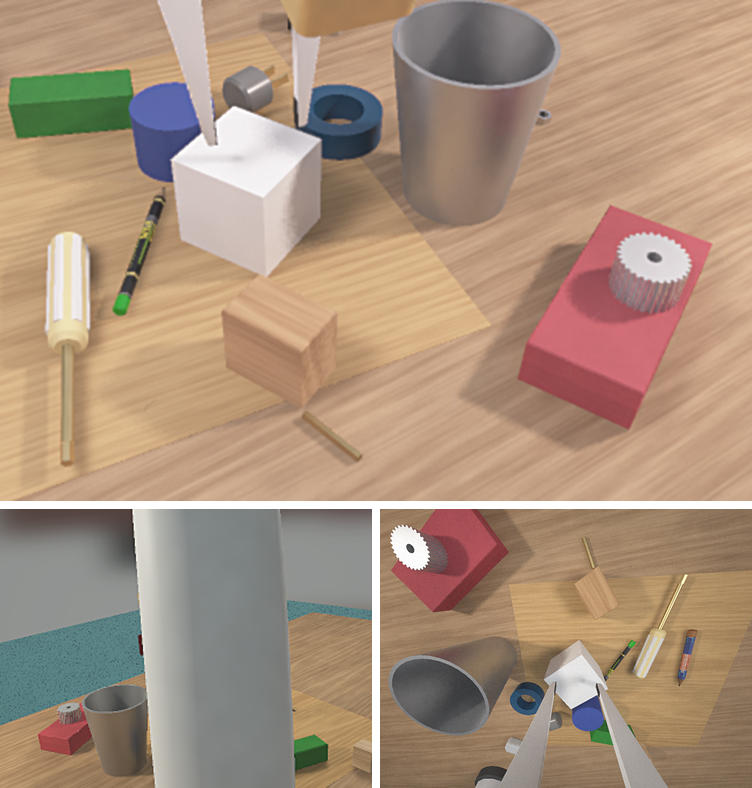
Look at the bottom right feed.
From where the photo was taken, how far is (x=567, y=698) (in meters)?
0.174

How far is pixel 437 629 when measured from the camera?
0.208 m

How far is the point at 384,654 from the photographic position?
8.97 inches

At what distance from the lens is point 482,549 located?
0.144 m

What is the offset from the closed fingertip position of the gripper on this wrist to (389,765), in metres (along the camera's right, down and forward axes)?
(-0.455, 0.258, 0.201)

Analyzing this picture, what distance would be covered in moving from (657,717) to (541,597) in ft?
0.948

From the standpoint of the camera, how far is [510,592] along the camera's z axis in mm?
184

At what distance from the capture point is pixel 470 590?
0.610 ft

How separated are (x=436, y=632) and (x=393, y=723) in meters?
0.257

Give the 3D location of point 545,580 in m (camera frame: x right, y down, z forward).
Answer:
(-0.027, -0.089, 0.177)

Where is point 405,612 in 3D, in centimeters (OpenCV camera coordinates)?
(-23.7, -5.4, 20.1)

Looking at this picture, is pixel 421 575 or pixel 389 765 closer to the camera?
pixel 421 575

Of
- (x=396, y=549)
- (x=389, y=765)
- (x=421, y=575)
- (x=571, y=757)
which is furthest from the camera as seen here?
(x=389, y=765)

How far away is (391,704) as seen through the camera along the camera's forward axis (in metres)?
0.268

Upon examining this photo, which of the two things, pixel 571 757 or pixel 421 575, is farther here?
pixel 571 757

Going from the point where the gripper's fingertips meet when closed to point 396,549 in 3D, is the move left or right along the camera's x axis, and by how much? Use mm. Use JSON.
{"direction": "left", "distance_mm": 171}

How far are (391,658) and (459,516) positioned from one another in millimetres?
259

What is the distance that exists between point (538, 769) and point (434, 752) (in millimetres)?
423

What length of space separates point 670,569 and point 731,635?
0.133m

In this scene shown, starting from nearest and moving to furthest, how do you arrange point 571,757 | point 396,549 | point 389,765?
point 396,549 < point 571,757 < point 389,765

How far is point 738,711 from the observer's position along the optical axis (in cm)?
23.7

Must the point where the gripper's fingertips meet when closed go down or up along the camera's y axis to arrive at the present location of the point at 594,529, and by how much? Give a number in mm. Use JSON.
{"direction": "up", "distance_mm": 174}

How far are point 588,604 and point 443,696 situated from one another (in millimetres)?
197

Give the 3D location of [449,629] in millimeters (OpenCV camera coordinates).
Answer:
(-177, -30, 207)

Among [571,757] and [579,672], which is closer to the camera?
[579,672]

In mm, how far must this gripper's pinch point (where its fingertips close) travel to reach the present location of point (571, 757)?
258

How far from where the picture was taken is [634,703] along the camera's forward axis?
9.47 inches
